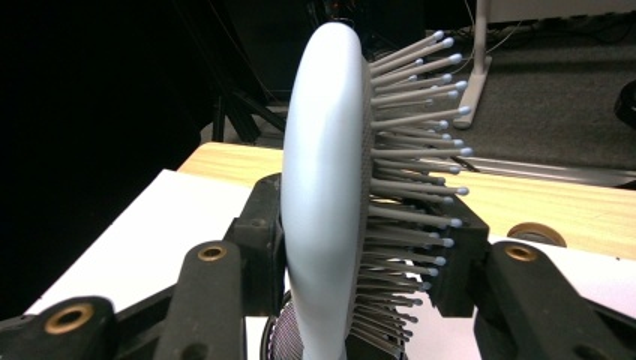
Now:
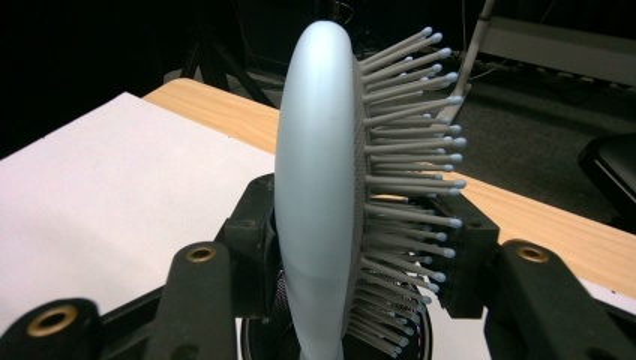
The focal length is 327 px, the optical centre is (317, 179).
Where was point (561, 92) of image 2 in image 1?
[596, 34]
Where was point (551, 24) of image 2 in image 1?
out of view
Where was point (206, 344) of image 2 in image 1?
on the gripper
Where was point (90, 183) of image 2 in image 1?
[153, 254]
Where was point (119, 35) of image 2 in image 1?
[155, 110]
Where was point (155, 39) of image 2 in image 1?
[184, 104]
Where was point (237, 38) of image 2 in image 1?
[254, 80]
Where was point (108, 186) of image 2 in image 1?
[166, 254]
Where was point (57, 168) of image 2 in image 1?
[127, 247]
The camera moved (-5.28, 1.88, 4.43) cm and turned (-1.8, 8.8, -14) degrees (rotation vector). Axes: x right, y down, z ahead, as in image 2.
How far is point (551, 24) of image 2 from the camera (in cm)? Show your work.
Same point in image 1: out of view, so can't triangulate
Depth by eye ≈ 125.1 cm
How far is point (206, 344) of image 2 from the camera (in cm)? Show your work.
Same point in image 1: it moves with the camera, so can't triangulate
Depth by eye ≈ 4.9 cm
